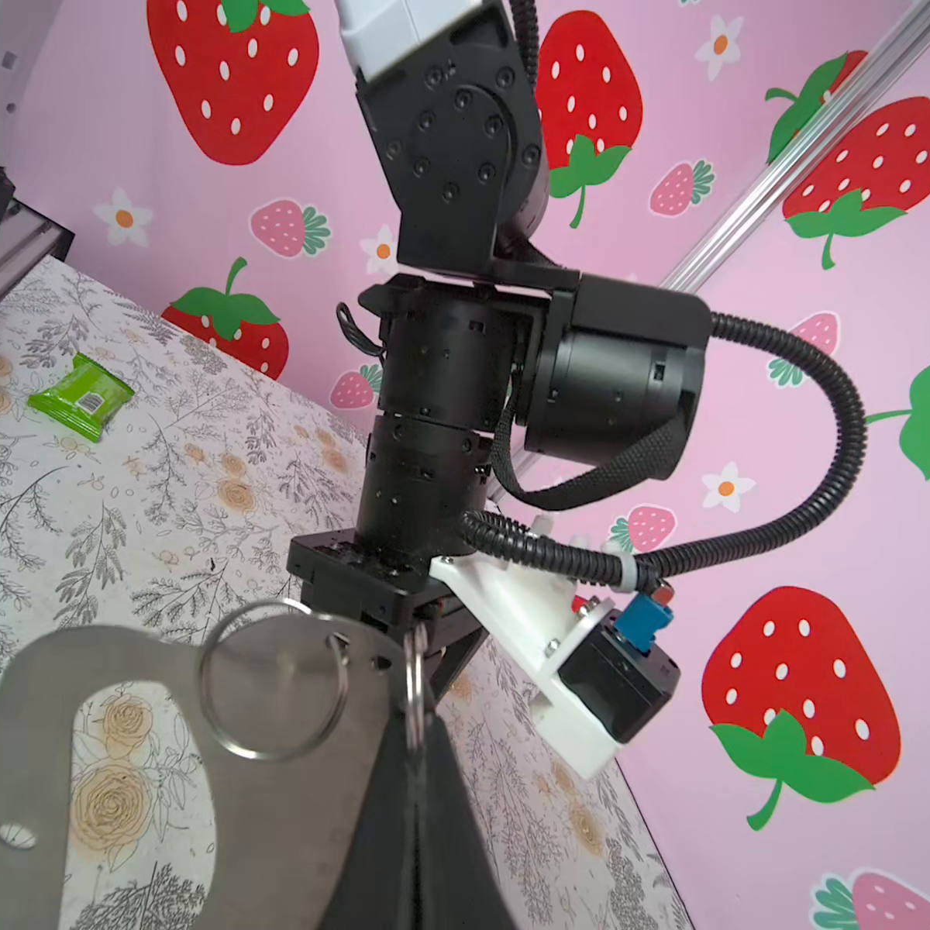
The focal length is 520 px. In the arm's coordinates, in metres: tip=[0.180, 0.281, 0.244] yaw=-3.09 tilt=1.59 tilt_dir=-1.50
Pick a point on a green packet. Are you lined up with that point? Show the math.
Green packet: at (80, 401)
Where the gripper would land if lowered vertically: below the picture
Error right in the picture ≈ -0.167 m
Error up in the picture ≈ 0.335 m
Picture right, in the arm's axes = (cos(yaw), sin(yaw)) = (cos(-3.09), sin(-3.09)) = (-0.999, -0.052)
Picture up, in the arm's axes = (-sin(yaw), cos(yaw)) = (0.052, -0.999)
Move = error right * picture right + error up * picture up = -0.167 * (-0.999, -0.052) + 0.335 * (0.052, -0.999) = (0.184, -0.326) m
Goal = tip + move = (0.180, 0.281) + (0.184, -0.326) = (0.364, -0.045) m
Distance to move = sqrt(0.184^2 + (-0.326)^2) = 0.374 m
Lined up (within 0.02 m)? 0.374 >= 0.02, so no
